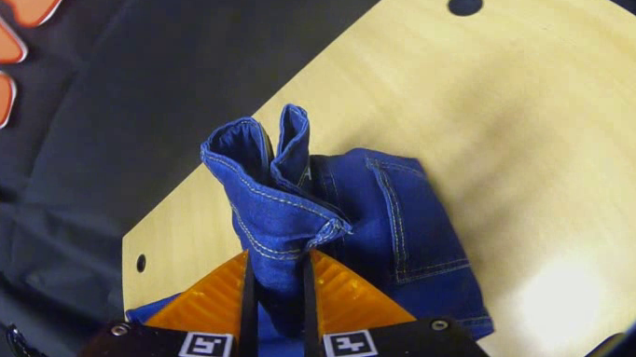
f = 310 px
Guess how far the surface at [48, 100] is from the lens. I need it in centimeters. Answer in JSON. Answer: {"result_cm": 27.8}
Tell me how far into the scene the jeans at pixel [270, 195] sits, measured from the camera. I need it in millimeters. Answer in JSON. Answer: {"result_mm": 116}
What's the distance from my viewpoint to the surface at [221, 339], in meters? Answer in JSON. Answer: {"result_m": 0.073}
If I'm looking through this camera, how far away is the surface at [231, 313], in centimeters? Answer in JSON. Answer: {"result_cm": 9.3}
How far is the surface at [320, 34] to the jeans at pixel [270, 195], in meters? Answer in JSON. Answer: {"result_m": 0.385}
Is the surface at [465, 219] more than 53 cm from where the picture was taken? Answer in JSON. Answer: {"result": false}
